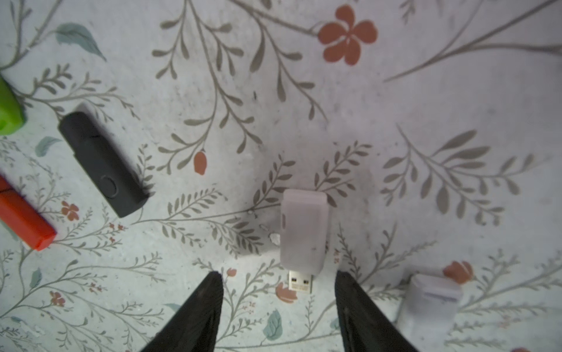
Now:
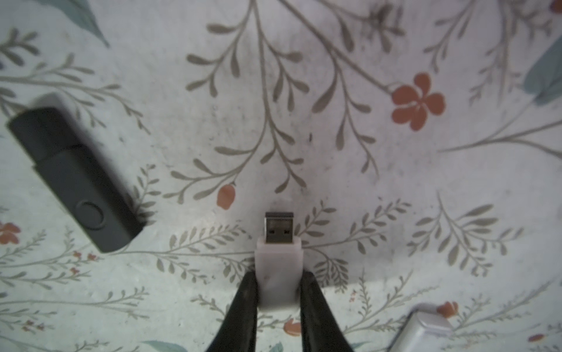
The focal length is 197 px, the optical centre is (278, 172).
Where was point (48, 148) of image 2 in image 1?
[79, 140]
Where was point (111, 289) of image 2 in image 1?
[136, 254]
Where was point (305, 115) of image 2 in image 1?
[245, 76]
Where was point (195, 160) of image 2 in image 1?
[172, 135]
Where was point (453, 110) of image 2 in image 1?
[388, 33]
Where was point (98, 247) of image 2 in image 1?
[117, 213]
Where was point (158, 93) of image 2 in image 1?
[139, 86]
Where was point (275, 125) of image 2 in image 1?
[224, 91]
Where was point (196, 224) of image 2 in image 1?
[184, 191]
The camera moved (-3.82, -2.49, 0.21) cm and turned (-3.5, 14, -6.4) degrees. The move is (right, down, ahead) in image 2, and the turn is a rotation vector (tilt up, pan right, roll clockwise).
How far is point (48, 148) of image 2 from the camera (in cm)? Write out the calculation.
Match in image 1: (79, 140)
Lens distortion: small
With the camera's turn undone = (79, 140) rotated by (3.5, -14, 6.4) degrees = (-51, 78)
Disparity in x = -51 - 48 = -99 px
Pixels from centre = -51 - 278 = -329 px
Depth = (focal length * move right - pixels from centre * move ahead) / disparity = (197 * (-3.82) - (-329) * 0.21) / (-99) = (-752.54 - (-69.09)) / (-99) = -683.45 / (-99) = 6.9 cm
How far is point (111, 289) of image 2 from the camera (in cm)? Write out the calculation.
Match in image 1: (136, 254)
Lens distortion: small, but non-square pixels can throw off triangulation
Estimated depth ≈ 9.9 cm
